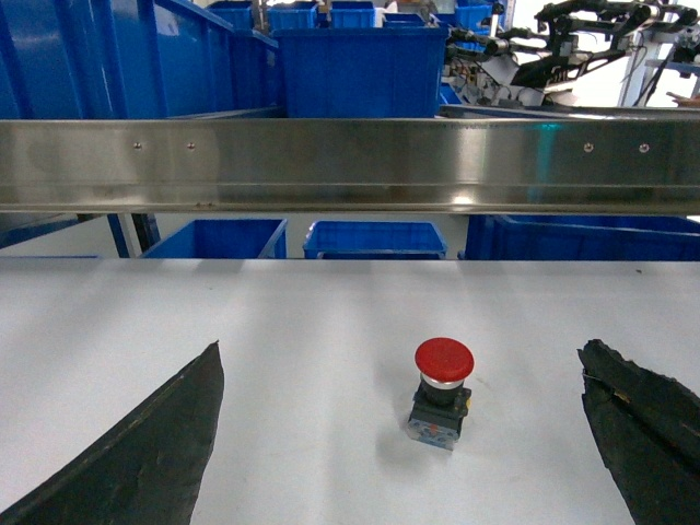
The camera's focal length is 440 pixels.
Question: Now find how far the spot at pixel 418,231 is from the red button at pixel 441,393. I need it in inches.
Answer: 45.6

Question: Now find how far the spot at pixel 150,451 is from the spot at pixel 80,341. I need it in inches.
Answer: 16.2

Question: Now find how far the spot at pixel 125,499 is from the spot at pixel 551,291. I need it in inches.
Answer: 19.2

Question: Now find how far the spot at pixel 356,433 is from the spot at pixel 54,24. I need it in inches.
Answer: 18.2

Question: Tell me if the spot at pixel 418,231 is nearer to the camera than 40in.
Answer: no

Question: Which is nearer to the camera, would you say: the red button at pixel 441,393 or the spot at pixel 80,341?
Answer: red button at pixel 441,393

